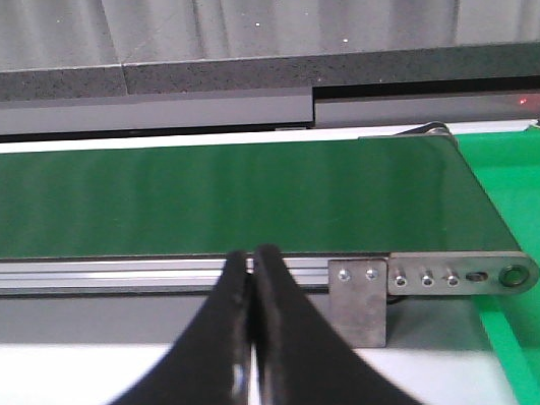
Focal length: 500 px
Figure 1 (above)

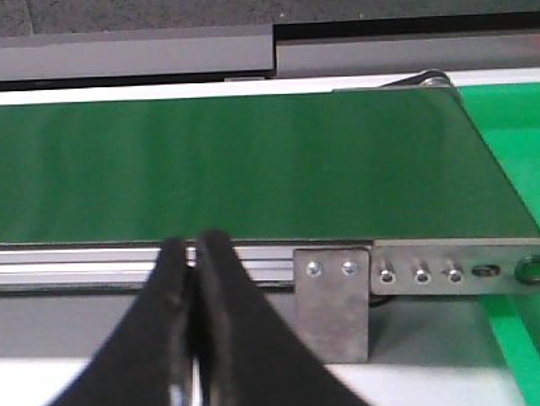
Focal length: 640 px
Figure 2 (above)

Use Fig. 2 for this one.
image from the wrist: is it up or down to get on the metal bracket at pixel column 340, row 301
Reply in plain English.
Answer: To face the metal bracket at pixel column 340, row 301 head-on, the arm should shift in its camera frame down.
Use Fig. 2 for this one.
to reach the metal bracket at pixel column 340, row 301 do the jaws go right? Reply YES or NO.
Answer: YES
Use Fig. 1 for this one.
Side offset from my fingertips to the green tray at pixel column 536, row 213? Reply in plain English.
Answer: To line the gripper up with the green tray at pixel column 536, row 213, it needs to move 21.3 cm to the right.
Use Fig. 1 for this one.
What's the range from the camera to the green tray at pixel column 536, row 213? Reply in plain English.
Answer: The green tray at pixel column 536, row 213 is at a depth of 37.5 cm.
